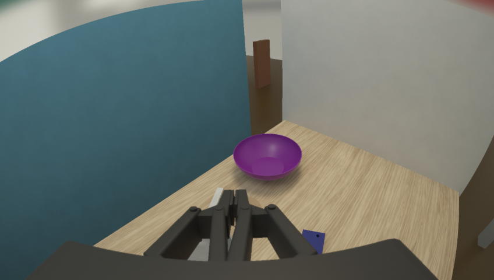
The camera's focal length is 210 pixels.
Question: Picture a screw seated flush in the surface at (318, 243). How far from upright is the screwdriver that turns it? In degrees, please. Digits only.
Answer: 0

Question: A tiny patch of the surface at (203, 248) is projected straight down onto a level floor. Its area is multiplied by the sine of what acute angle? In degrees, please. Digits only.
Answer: 88

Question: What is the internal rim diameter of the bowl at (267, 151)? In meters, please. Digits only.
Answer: 0.18

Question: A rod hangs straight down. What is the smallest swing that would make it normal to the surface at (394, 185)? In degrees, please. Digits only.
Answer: 0

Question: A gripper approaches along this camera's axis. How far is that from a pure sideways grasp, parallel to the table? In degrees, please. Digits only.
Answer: 34

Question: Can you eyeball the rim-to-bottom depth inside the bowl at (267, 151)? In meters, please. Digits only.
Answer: 0.05

